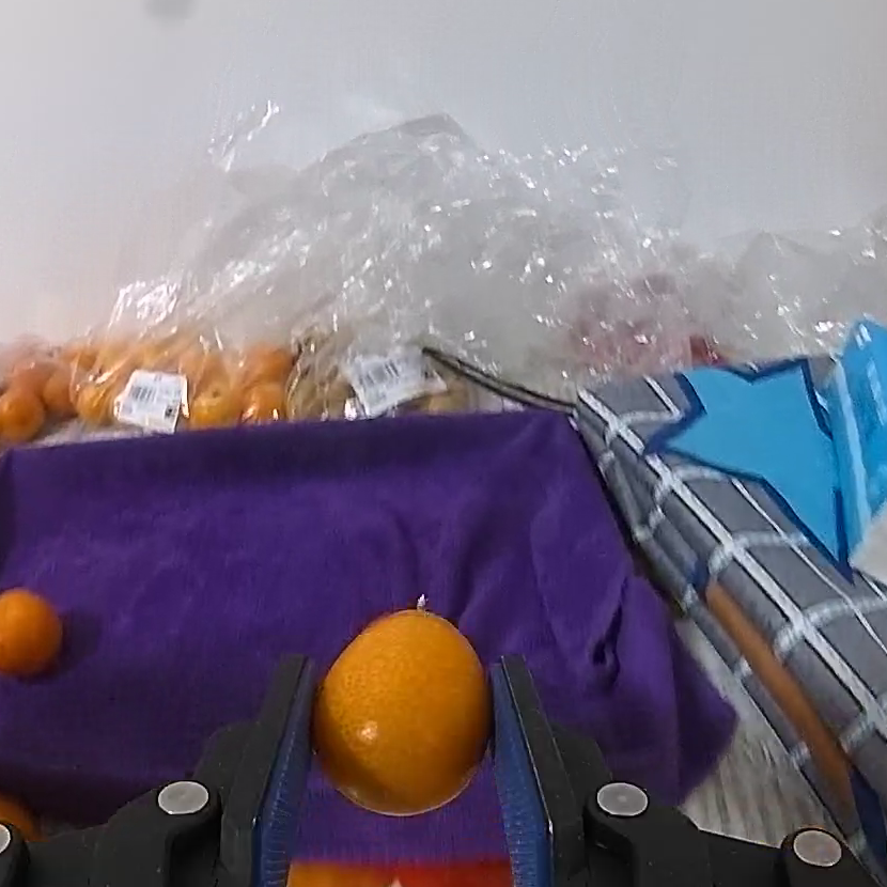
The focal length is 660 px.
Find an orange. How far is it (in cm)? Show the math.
Location: (404, 703)
Edges: (329, 669), (480, 760)
Size in pixels = √((480 - 329)² + (760 - 669)²) = 176 px
True size ≈ 3.0 cm
Depth = focal length × true size / size in pixels = 660 × 3.0 / 176 = 11.2 cm
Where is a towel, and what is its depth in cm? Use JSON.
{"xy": [190, 558], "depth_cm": 31.3}
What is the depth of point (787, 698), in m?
0.200
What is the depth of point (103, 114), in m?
0.385
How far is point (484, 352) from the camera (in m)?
0.383
